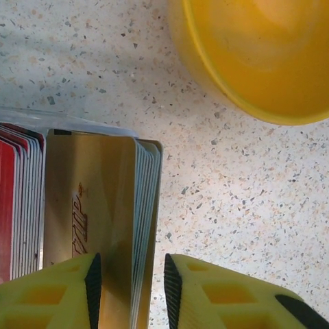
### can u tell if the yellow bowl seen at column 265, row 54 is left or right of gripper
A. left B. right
B.

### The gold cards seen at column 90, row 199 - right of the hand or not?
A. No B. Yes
A.

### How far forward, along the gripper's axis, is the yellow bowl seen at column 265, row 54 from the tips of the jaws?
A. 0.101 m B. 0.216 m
A.

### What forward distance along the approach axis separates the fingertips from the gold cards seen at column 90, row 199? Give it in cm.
1.2 cm

